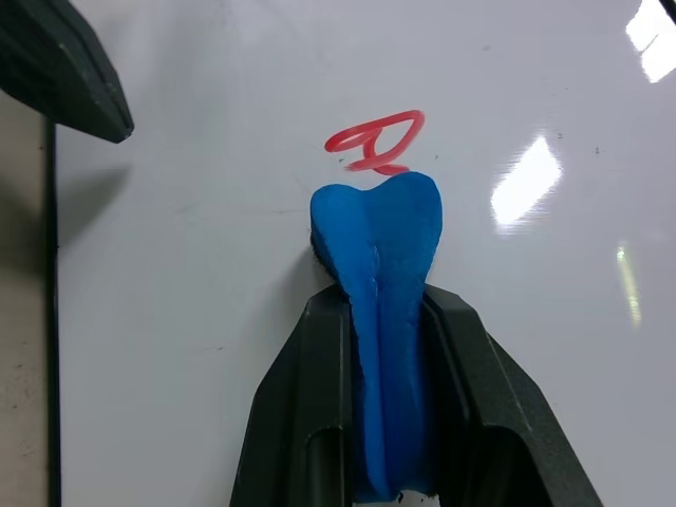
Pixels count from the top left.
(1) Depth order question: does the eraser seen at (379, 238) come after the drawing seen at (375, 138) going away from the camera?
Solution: nope
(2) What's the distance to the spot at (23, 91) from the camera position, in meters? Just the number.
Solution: 0.109
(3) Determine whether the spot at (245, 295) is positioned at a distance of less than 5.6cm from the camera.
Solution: nope
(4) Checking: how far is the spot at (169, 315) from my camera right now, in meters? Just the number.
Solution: 0.111
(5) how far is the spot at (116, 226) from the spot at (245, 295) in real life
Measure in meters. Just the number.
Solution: 0.047
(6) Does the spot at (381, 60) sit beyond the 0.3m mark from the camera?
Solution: nope
